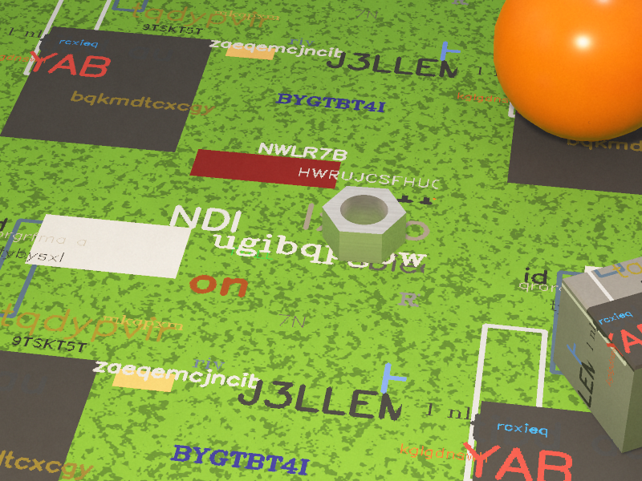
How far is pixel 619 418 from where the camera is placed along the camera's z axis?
556 millimetres

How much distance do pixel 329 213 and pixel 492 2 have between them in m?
0.174

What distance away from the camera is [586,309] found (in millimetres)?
560

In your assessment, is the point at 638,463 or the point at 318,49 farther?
the point at 318,49

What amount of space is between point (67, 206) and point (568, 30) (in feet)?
0.627

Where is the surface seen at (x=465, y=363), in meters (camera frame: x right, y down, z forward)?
(0.047, 0.040, 0.593)

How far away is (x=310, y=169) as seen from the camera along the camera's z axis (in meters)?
0.674

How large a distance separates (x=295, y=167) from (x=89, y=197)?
0.253 ft

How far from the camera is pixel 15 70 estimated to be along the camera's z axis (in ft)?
2.378

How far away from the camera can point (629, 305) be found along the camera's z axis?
0.560 m

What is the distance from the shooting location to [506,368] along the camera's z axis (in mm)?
592

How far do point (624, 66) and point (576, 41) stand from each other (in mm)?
19

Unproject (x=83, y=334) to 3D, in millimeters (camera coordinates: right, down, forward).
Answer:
(-79, 31, 604)

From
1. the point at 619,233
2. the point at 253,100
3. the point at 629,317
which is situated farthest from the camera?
the point at 253,100

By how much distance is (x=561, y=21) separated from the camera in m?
0.646

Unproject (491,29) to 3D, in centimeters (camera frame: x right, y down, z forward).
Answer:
(7.0, -8.7, 74.8)

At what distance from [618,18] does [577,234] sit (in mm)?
78

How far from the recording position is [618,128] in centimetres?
66.3

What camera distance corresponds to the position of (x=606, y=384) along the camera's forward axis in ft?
1.835

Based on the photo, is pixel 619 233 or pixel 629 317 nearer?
pixel 629 317

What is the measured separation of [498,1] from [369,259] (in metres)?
0.181

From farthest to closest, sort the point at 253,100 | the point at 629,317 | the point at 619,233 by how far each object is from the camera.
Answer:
the point at 253,100
the point at 619,233
the point at 629,317

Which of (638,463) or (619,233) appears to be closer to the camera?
(638,463)
